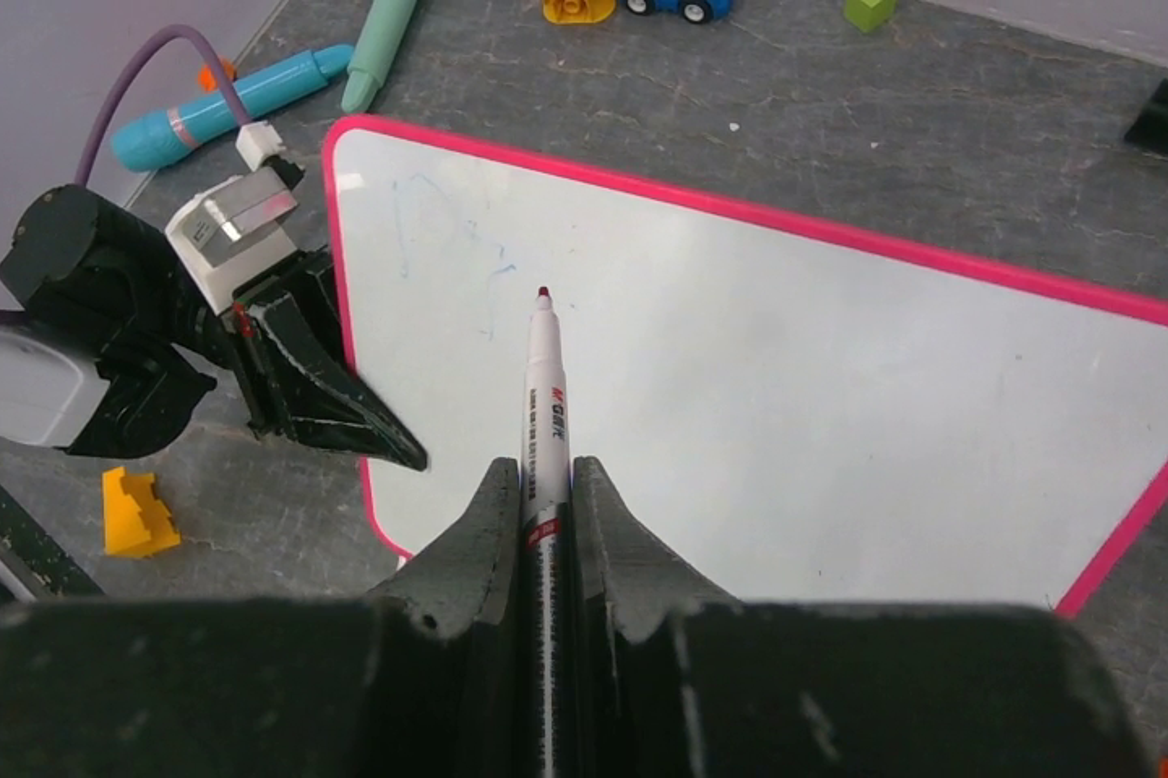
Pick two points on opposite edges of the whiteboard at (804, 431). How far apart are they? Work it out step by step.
Physical span ~ 34.9 cm
Endpoints: (345, 325), (1154, 512)
Apparent span = sqrt((1154 - 345)**2 + (512 - 325)**2) = 830 px
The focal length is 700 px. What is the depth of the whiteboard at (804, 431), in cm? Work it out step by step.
Depth = focal length * physical span / apparent span = 700 * 34.9 / 830 = 29.4 cm
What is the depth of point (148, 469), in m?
0.558
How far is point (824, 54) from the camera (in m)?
0.515
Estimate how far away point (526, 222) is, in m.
0.294
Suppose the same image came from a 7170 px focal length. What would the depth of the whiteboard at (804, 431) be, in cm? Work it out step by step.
Depth = focal length * physical span / apparent span = 7170 * 34.9 / 830 = 301.5 cm
